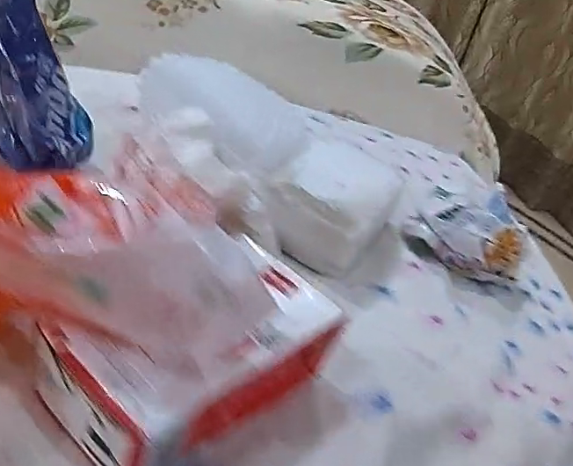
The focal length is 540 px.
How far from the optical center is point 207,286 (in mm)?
111

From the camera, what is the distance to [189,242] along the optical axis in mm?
113

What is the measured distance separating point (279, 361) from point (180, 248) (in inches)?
2.07

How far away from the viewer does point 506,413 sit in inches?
8.34

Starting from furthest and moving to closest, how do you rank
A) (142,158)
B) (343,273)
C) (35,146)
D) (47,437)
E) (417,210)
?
(417,210), (343,273), (35,146), (142,158), (47,437)

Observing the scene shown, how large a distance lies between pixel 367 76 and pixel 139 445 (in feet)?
2.79

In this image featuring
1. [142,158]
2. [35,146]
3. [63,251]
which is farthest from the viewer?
[35,146]

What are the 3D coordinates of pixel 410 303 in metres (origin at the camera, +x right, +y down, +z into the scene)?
(0.058, 0.030, 0.245)

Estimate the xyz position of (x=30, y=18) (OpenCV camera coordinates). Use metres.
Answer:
(-0.093, -0.090, 0.187)

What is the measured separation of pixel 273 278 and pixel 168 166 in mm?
48

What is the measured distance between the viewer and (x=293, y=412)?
16.9 centimetres

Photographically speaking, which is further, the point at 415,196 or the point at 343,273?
the point at 415,196

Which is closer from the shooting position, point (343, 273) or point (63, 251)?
point (63, 251)

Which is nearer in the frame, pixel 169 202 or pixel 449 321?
pixel 169 202

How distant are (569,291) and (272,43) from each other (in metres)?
1.28

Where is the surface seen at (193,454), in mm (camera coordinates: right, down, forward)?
(-24, 60, 139)

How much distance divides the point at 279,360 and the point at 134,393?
0.146ft

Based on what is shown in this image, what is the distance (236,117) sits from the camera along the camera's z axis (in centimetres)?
23.8

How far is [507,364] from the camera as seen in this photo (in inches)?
9.45

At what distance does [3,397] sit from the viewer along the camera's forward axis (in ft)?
0.43

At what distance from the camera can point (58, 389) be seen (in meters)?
0.13

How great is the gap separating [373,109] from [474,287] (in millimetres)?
652

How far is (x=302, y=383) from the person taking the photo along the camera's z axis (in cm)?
18.0
